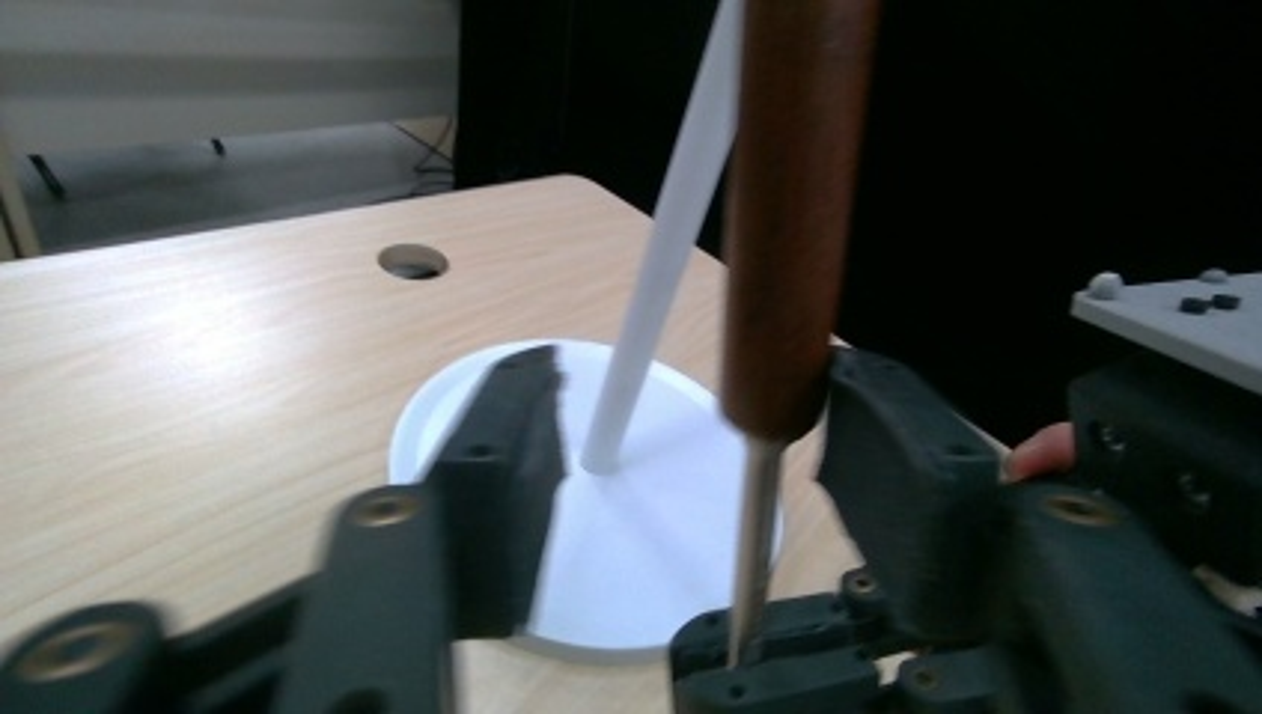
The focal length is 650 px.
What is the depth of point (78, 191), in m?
1.45
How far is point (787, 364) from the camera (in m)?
0.09
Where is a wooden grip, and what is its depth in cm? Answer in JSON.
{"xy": [808, 37], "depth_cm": 7.3}
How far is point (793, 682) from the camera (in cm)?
12.5
